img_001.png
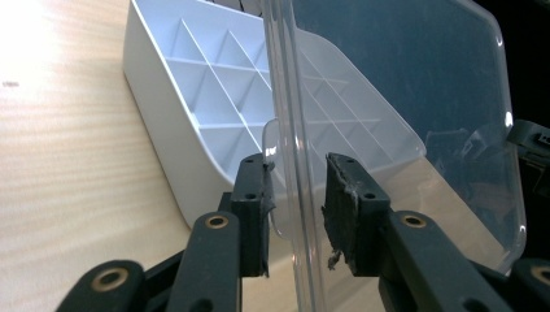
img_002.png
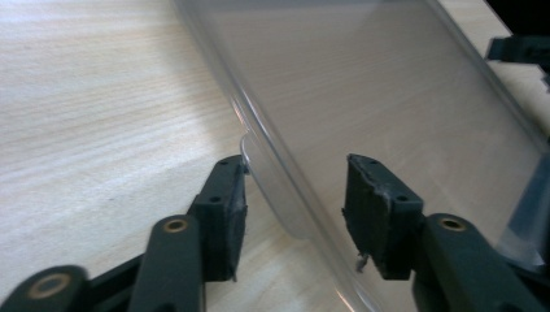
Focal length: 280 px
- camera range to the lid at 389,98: 19.5 cm
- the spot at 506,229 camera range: 19.5 cm
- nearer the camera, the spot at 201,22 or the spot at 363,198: The spot at 363,198
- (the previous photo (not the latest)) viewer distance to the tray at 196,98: 28.1 cm
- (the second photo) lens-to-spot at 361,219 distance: 8.3 cm
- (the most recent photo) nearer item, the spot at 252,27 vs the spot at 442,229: The spot at 442,229
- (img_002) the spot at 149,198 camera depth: 9.7 cm
